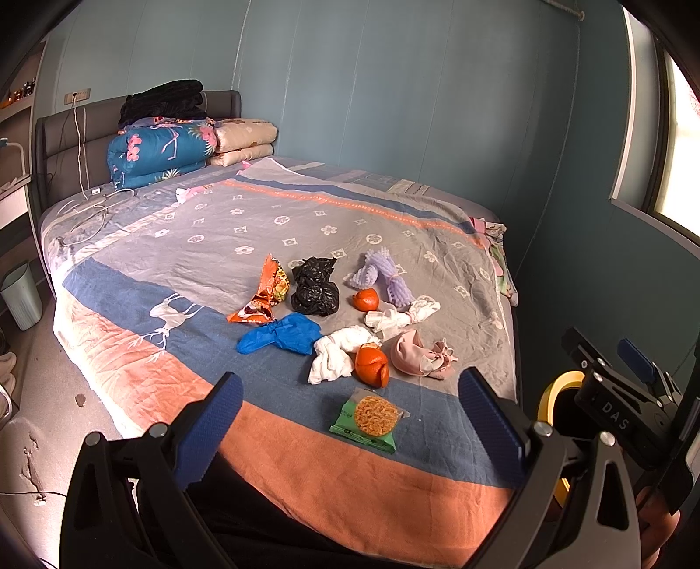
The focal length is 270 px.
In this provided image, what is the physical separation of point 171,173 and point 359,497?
1.70 meters

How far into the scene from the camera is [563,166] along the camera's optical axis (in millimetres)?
1095

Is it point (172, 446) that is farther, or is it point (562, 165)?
point (562, 165)

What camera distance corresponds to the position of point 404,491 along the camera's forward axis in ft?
0.76

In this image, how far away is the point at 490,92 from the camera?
3.710 ft

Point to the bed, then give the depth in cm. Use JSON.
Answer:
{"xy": [306, 245], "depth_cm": 67.1}

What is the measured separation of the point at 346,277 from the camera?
0.58 metres

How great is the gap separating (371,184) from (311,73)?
3.824ft

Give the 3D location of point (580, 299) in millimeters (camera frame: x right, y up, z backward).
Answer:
(861, -7, -730)

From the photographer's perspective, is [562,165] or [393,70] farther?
[393,70]

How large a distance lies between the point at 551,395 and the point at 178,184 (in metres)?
1.59

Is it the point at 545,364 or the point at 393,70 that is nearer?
the point at 545,364

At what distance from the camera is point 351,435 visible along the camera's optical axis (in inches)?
10.73

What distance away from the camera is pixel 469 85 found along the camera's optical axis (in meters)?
1.17

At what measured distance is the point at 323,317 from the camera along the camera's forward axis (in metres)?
0.46

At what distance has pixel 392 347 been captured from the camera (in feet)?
1.31

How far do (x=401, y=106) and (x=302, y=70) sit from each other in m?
0.88

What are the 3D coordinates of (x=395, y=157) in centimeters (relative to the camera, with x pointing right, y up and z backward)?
(31.1, 95.2, -163.9)
